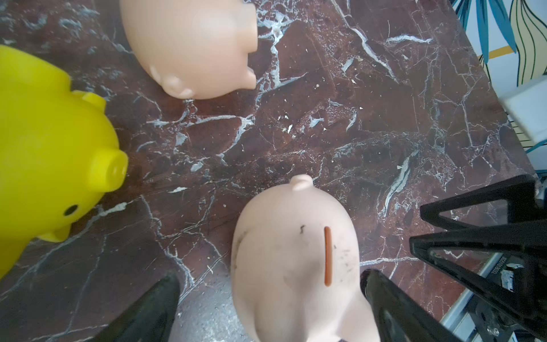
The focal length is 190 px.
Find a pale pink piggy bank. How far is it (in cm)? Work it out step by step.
Pixel: (192, 39)
Endpoints: (132, 49), (256, 49)
Size in pixels = 256 - 132 = 124 px
True size: about 9.2 cm
Depth = focal length * true size / size in pixels = 190 * 9.2 / 124 = 14.1 cm
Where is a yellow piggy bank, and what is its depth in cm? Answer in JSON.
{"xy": [63, 162], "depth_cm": 10.6}
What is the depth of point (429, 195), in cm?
29.9
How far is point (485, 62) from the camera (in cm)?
45.4
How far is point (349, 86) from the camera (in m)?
0.287
